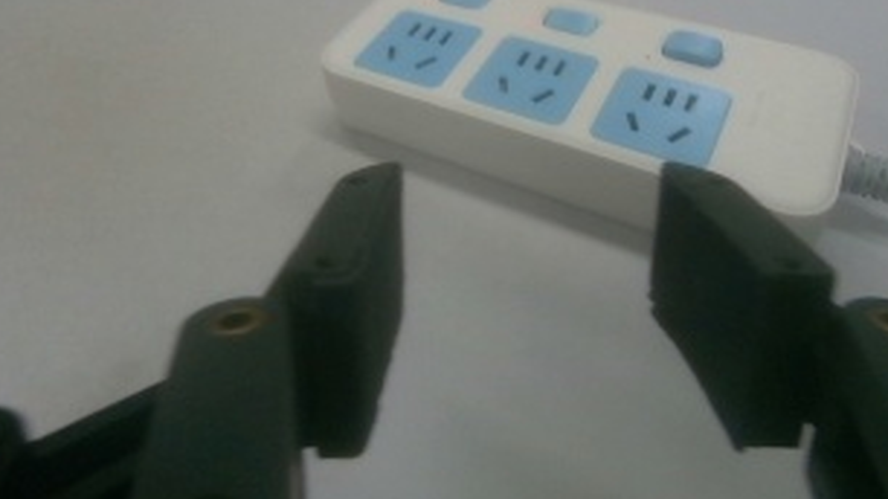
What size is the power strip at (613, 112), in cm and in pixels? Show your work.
Actual size ≈ 16.3 cm
Edges: (328, 49), (843, 163)
Size in pixels = √((843 − 328)² + (163 − 49)²) = 527 px
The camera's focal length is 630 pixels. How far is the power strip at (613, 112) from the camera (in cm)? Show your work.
Depth = focal length × actual size / size in pixels = 630 × 16.3 / 527 = 19.5 cm
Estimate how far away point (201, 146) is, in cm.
23.3
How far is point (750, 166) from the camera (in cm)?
17.2
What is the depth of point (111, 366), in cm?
17.8
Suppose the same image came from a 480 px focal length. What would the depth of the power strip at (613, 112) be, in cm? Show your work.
Depth = focal length × actual size / size in pixels = 480 × 16.3 / 527 = 14.8 cm
